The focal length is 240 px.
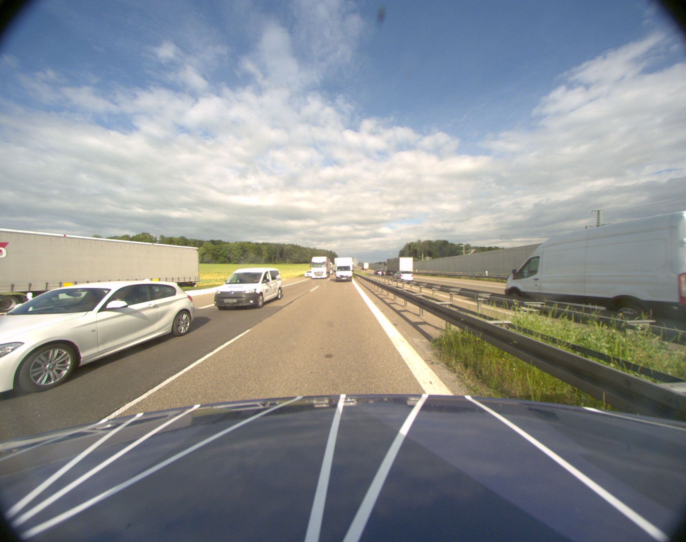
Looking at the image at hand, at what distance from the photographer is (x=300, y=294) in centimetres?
1670

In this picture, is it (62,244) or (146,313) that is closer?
(146,313)

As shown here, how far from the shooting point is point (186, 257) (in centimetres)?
2162

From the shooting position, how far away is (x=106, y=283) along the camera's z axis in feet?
52.2

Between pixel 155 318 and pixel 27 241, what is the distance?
14.7m

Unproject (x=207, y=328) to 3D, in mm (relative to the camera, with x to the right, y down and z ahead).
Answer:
(-4084, 1752, 7339)

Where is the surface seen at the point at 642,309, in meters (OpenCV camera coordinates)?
(6.70, 0.87, 5.41)

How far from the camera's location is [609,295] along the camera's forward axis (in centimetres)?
607

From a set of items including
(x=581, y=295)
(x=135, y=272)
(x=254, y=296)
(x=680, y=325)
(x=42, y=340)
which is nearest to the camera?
(x=42, y=340)

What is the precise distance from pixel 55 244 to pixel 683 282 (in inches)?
967

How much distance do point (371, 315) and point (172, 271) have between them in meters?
19.2

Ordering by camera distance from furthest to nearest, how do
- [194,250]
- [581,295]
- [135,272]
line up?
[194,250] → [135,272] → [581,295]

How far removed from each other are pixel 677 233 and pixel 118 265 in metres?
24.9

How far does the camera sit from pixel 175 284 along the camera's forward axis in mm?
20568

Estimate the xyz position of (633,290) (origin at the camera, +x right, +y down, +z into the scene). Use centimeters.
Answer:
(668, 44, 556)

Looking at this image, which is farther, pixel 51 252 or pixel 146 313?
pixel 51 252

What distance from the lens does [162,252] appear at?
19.6 metres

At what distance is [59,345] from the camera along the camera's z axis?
11.3ft

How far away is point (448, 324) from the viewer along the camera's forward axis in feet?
15.3

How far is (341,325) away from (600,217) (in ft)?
196

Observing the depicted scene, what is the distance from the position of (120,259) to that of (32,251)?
13.4ft

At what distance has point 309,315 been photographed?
29.3ft

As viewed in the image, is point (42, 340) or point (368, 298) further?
point (368, 298)
